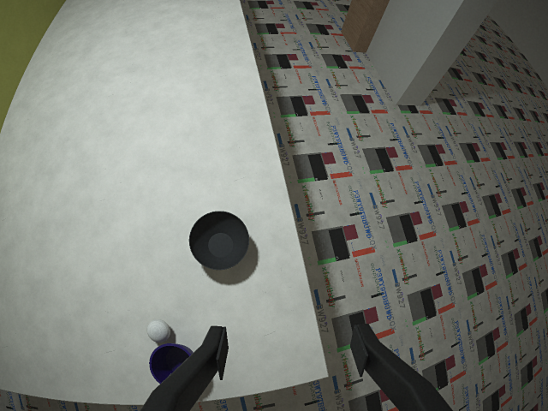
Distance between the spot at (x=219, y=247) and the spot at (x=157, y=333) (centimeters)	19.7 cm
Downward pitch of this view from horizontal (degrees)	68 deg
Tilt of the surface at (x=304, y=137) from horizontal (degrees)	0 deg
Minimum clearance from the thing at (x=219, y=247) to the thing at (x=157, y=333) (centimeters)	12.6 cm
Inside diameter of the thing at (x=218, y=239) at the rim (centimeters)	10.5 cm
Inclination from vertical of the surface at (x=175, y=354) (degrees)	89 deg
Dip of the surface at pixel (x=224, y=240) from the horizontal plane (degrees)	0 deg
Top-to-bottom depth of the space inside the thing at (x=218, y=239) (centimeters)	4.2 cm
